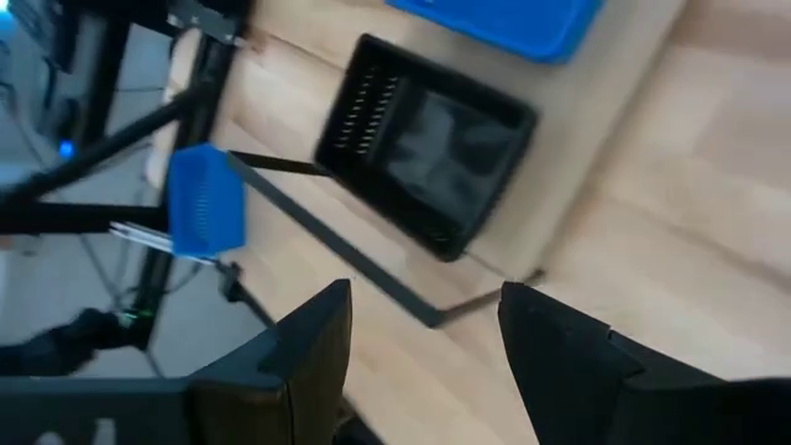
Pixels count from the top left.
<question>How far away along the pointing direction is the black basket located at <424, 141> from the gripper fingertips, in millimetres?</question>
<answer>approximately 255 mm</answer>
